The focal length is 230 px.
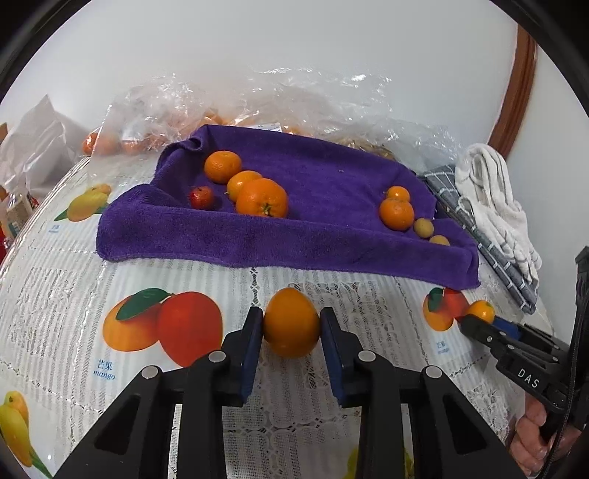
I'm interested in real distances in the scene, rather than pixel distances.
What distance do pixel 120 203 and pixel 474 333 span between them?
0.308m

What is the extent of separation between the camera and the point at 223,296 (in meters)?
0.143

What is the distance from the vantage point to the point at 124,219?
0.419 ft

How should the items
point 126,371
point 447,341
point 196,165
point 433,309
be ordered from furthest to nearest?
1. point 196,165
2. point 433,309
3. point 447,341
4. point 126,371

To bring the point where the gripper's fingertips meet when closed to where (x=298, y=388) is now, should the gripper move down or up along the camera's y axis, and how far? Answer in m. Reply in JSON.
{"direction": "down", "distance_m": 0.041}

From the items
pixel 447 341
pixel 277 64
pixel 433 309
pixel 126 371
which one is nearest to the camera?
pixel 126 371

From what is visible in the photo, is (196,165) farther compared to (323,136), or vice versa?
(323,136)

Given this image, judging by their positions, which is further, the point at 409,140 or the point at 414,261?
the point at 409,140

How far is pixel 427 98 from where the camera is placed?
34.6 centimetres

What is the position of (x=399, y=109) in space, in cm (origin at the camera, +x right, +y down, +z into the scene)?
(22.5, -30.1, 35.5)

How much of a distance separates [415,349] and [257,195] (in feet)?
0.550

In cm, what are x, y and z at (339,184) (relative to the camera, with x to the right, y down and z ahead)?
(6.2, -9.1, 27.6)

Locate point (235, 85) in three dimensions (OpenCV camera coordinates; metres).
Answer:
(-0.093, -0.288, 0.297)

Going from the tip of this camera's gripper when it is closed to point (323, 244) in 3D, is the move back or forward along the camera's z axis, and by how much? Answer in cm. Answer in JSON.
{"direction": "forward", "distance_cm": 2.8}

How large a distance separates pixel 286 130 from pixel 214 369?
33.1cm

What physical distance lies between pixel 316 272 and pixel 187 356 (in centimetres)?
11.1

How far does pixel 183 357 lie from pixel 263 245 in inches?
3.52

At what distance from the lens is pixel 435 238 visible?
21.5cm

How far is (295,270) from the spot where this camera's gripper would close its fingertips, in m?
0.047

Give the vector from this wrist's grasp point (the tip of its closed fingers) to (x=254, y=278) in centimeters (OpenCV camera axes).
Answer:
(-2.6, -1.9, 2.8)

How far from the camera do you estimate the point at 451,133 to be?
1.071 feet

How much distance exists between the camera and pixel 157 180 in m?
0.155

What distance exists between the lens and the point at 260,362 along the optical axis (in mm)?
119

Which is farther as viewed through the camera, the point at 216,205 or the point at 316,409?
the point at 216,205

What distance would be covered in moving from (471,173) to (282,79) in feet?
1.333

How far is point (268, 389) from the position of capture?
0.109 metres

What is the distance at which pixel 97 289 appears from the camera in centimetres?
11.7
